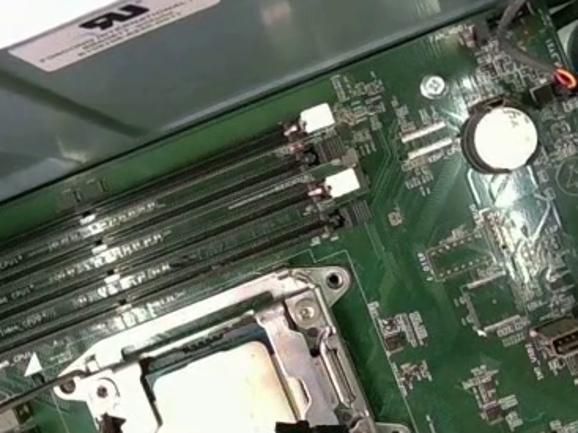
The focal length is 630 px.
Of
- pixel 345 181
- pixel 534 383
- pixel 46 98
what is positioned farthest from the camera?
pixel 534 383

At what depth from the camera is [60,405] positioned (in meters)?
0.20

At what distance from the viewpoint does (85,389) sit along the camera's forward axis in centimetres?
20.0

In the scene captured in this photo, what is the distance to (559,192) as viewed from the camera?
8.00 inches

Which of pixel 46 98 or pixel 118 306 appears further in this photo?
pixel 118 306

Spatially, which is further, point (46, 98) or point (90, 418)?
point (90, 418)

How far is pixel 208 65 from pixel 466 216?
105mm

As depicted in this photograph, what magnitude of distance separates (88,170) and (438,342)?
127mm

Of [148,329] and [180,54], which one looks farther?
[148,329]

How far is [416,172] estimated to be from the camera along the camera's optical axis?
20.2cm

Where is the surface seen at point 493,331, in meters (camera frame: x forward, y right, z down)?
(0.205, 0.067, 0.038)

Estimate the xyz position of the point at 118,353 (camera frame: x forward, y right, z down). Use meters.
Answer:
(0.202, -0.055, 0.044)

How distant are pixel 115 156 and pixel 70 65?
0.334ft

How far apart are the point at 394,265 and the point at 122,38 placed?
0.13 m

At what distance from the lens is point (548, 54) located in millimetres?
201

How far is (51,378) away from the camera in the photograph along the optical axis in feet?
0.67

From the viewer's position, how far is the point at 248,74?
168mm

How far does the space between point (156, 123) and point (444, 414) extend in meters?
0.13

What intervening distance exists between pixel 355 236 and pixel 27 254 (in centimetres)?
10.6

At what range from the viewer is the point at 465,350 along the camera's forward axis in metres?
0.20

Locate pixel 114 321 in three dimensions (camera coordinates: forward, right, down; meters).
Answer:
(0.202, -0.057, 0.034)

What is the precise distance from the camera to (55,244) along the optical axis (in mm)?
200

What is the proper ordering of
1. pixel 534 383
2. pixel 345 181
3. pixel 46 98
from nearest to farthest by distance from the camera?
pixel 46 98 → pixel 345 181 → pixel 534 383
